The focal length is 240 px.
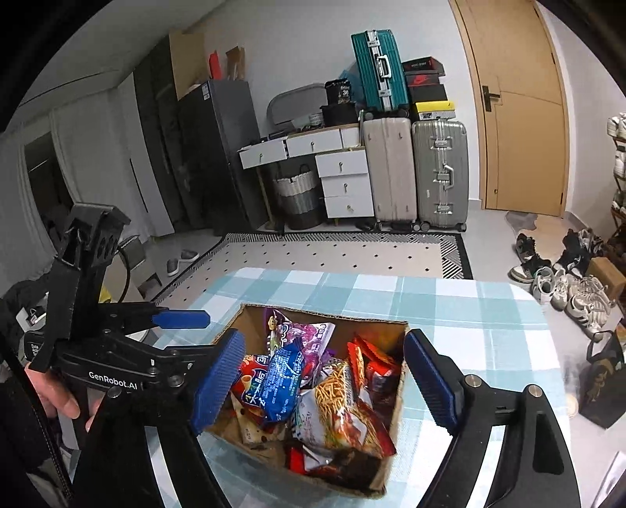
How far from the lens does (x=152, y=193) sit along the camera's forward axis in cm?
234.0

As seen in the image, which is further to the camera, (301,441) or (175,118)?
(175,118)

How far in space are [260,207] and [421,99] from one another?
1.594 metres

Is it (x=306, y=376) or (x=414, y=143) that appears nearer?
(x=306, y=376)

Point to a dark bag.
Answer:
(603, 379)

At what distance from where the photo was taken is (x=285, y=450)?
196 mm

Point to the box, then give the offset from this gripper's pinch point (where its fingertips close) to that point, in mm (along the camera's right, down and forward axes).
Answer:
(336, 319), offset (11, 12, 106)

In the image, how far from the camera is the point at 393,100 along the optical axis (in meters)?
1.162

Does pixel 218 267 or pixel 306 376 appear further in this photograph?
pixel 218 267

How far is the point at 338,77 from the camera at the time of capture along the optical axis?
1.462 m

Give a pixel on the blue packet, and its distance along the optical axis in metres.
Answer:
(282, 375), 0.169 metres

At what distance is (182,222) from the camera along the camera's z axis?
248.3 cm

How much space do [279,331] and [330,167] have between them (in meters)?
1.486

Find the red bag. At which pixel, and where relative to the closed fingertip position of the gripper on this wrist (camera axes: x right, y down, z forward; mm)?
[245,381], offset (-73, 64, 63)

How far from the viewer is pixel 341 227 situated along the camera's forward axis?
1.791 metres

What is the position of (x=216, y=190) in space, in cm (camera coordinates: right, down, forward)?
(-96.7, -71.7, 192.5)

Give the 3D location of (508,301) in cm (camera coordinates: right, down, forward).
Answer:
(30.5, 5.2, 31.2)

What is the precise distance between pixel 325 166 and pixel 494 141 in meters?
1.403

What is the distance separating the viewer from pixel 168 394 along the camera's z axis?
0.209 feet

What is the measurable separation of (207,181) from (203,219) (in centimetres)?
48.8

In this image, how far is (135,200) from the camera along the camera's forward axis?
8.117 ft
